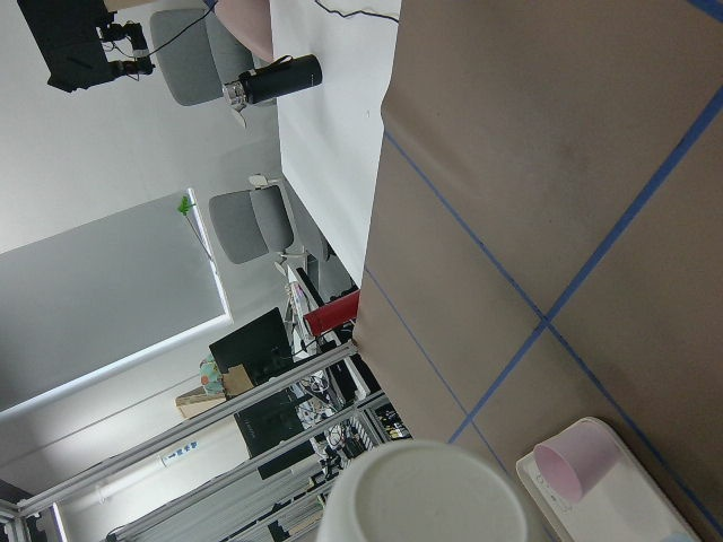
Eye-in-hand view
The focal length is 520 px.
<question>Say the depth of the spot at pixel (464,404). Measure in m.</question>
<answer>1.01 metres</answer>
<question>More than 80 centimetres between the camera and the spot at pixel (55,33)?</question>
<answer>Yes</answer>
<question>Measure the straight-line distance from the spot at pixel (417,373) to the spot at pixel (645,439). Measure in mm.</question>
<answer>601 millimetres</answer>
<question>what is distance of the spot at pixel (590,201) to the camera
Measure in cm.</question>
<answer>53 centimetres</answer>
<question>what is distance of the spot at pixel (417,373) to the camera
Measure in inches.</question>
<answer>46 inches</answer>
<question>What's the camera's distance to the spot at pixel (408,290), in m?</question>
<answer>1.03 metres</answer>
